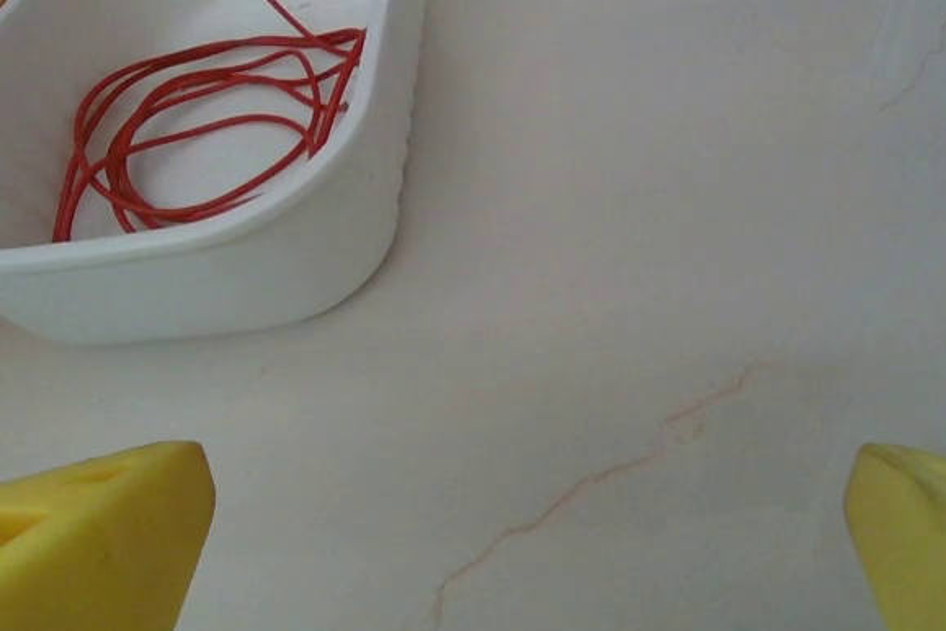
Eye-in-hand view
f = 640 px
How far across, left or right, is the white tub at <245, 281> from the jaws?
Left by 81 millimetres
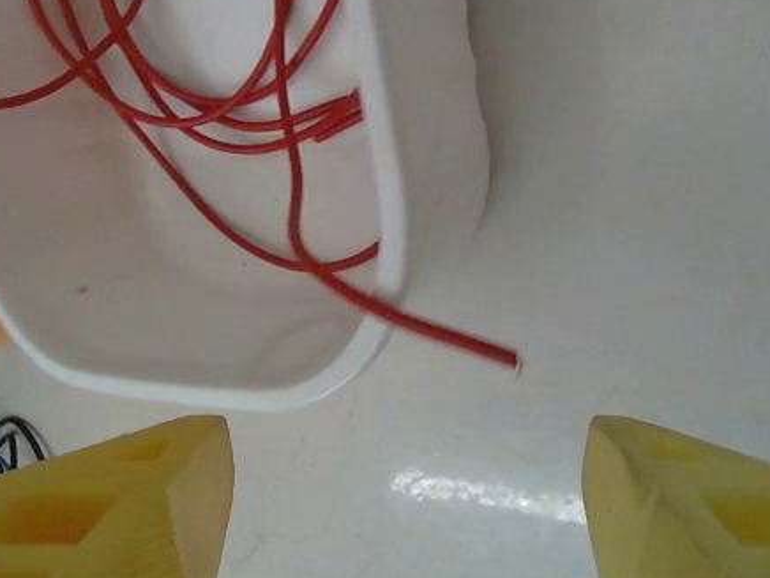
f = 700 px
How far across, left or right, is the white tray at <430, 115> from the jaws?
Right by 4 millimetres
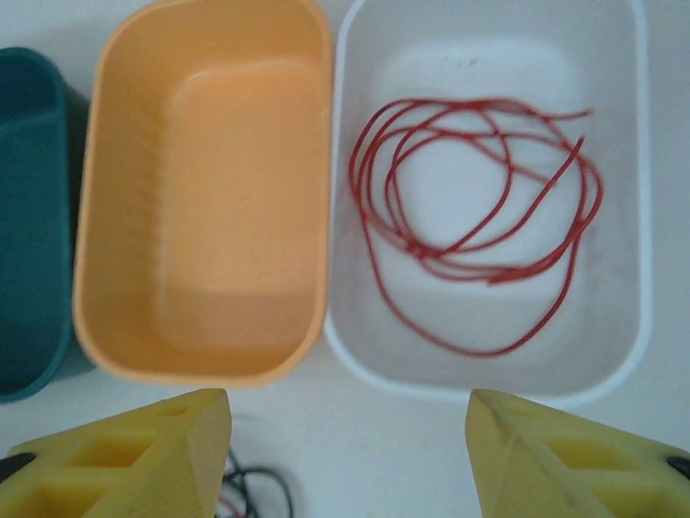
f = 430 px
How far across, left or right, is the white bin at <464, 66> from the jaws?
Right by 81 millimetres
